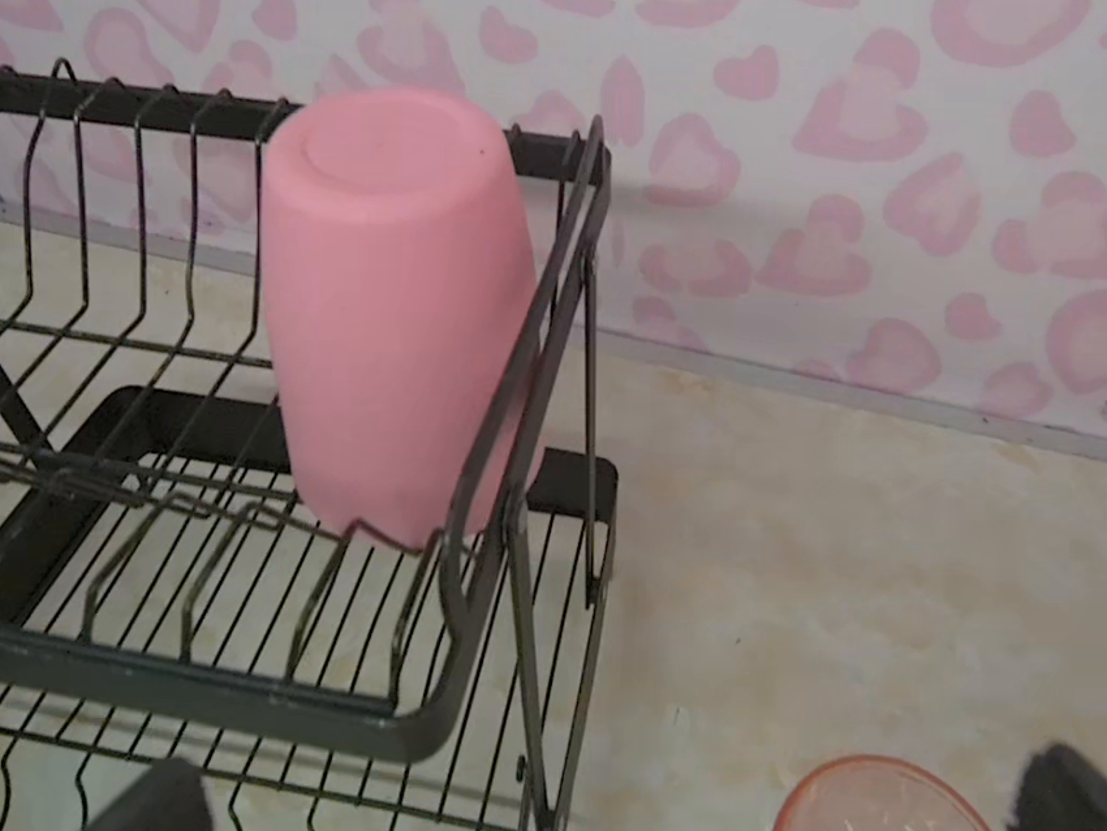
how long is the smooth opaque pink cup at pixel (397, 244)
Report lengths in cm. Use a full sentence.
Judging from the image, the smooth opaque pink cup at pixel (397, 244) is about 11.6 cm long.

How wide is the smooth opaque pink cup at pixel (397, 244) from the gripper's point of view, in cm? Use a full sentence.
To grasp the smooth opaque pink cup at pixel (397, 244), the gripper must open about 6.4 cm.

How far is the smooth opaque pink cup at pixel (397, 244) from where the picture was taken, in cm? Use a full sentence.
Measured from the camera, the smooth opaque pink cup at pixel (397, 244) is 19.9 cm away.

